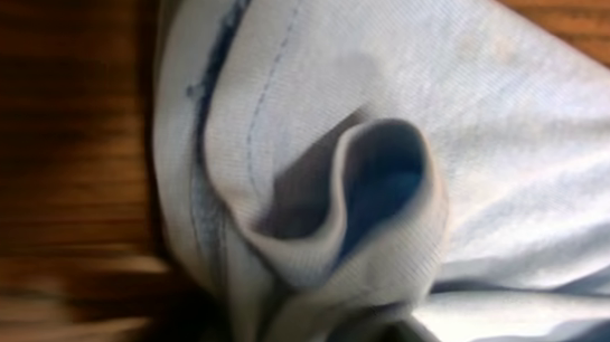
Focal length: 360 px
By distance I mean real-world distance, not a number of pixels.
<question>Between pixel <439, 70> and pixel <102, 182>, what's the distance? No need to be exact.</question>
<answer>approximately 0.08 m</answer>
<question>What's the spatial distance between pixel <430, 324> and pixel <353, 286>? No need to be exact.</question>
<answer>approximately 0.06 m</answer>
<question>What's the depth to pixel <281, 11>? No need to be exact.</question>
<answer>approximately 0.07 m</answer>
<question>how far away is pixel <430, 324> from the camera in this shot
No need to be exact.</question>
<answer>approximately 0.12 m</answer>
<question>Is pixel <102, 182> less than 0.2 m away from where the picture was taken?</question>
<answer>yes</answer>
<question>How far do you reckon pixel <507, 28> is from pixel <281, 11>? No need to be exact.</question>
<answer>approximately 0.06 m</answer>
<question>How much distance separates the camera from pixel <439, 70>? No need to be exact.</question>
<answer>approximately 0.09 m</answer>
